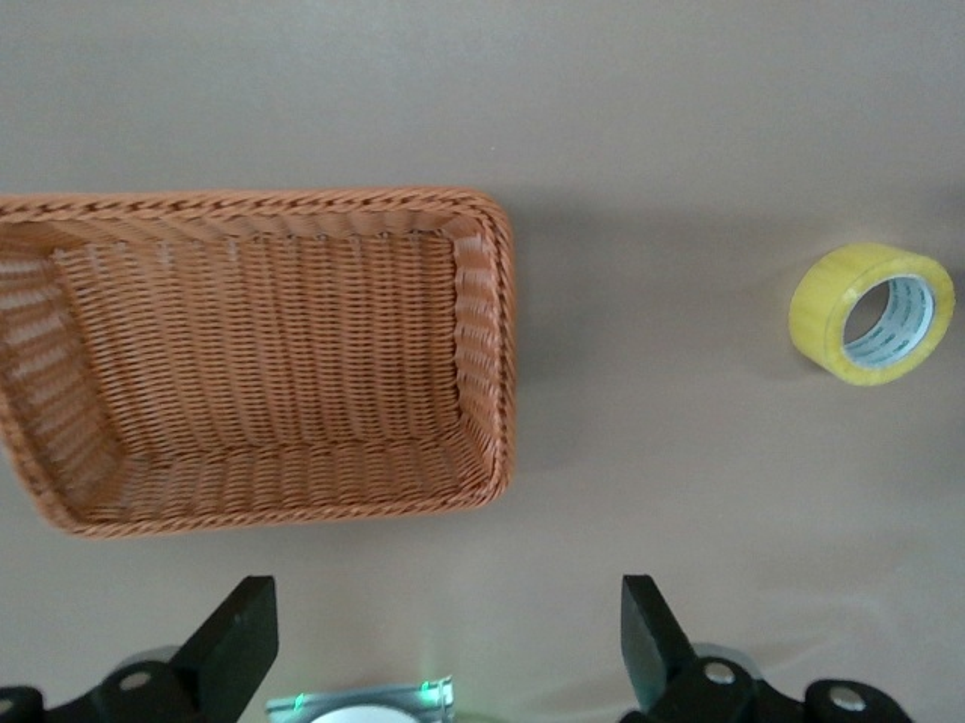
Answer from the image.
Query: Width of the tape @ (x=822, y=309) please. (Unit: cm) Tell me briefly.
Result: It measures about 12.6 cm.
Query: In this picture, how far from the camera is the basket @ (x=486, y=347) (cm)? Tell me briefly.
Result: About 42.3 cm from the camera.
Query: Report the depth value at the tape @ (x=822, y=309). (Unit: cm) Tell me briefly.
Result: Maybe 45.5 cm.
